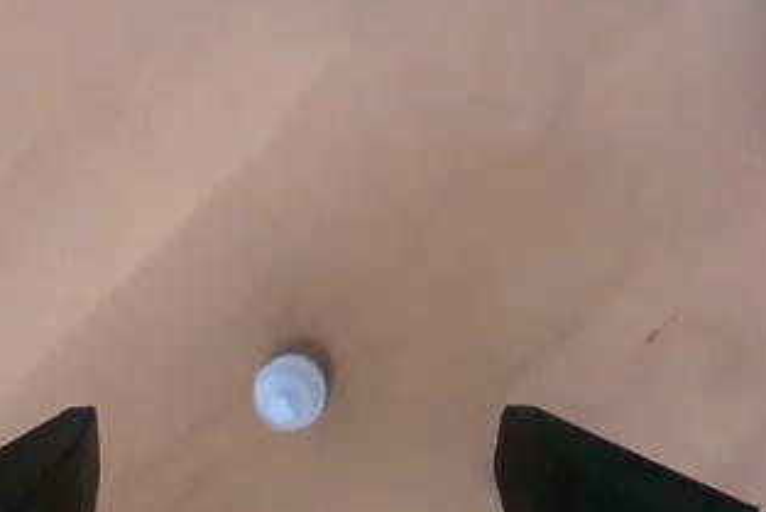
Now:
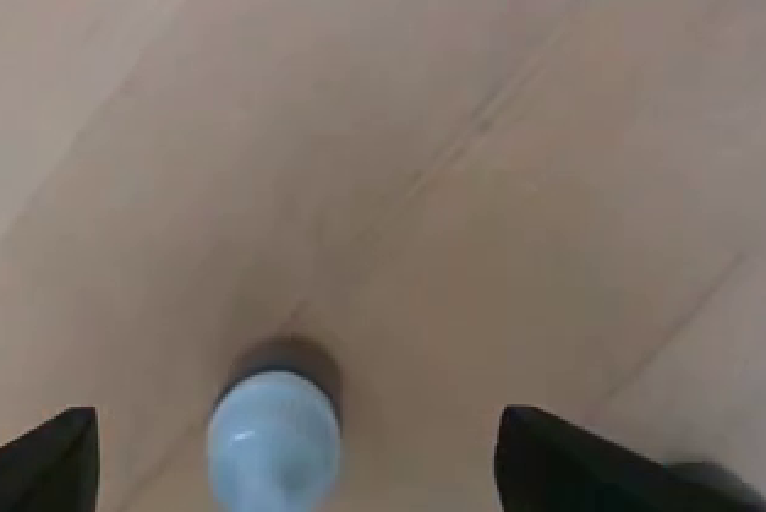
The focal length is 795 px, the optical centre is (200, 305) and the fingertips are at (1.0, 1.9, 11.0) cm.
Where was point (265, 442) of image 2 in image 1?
[284, 389]
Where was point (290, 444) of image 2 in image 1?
[297, 392]
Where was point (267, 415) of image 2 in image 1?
[288, 381]
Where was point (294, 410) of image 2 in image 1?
[304, 379]
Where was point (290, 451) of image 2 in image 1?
[296, 396]
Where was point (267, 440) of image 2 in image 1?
[285, 388]
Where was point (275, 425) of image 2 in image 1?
[292, 387]
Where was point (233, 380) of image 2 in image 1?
[270, 359]
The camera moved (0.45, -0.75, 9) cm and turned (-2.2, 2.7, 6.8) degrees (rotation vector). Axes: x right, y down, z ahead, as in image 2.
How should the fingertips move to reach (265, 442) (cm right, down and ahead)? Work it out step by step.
Match in image 1: (284, 389)
Lens distortion: small
With the camera's turn undone = (284, 389) rotated by (2.2, -2.7, -6.8) degrees = (254, 350)
Parallax in y = 350 − 442 = -92 px
Pixels from centre = 350 − 305 = 45 px
Depth = (focal length × move down − pixels from centre × move ahead) / parallax = (795 × (-0.75) − 45 × 9) / (-92) = (-596.25 − 405) / (-92) = -1001.25 / (-92) = 10.9 cm
Right of the camera = (x − centre x) × depth / focal length = (265 − 200) × 10.9 / 795 = 0.9 cm
Down from the camera = (y − centre y) × depth / focal length = (442 − 305) × 10.9 / 795 = 1.9 cm
From the fingertips = (right, down, depth) − fingertips = (0.9, 1.9, 10.9) − (1.0, 1.9, 11.0) = (-0.1, 0.0, -0.1) cm
Would the fingertips close on that exact spot? yes
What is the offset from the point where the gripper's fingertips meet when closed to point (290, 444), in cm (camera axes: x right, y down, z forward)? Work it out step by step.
Match in image 1: (297, 392)
Lens distortion: small
With the camera's turn undone = (297, 392) rotated by (2.2, -2.7, -6.8) degrees = (267, 351)
Parallax in y = 351 − 444 = -93 px
Pixels from centre = 351 − 305 = 46 px
Depth = (focal length × move down − pixels from centre × move ahead) / parallax = (795 × (-0.75) − 46 × 9) / (-93) = (-596.25 − 414) / (-93) = -1010.25 / (-93) = 10.9 cm
Right of the camera = (x − centre x) × depth / focal length = (290 − 200) × 10.9 / 795 = 1.2 cm
Down from the camera = (y − centre y) × depth / focal length = (444 − 305) × 10.9 / 795 = 1.9 cm
From the fingertips = (right, down, depth) − fingertips = (1.2, 1.9, 10.9) − (1.0, 1.9, 11.0) = (0.2, 0.0, -0.1) cm
Would the fingertips close on that exact spot? yes
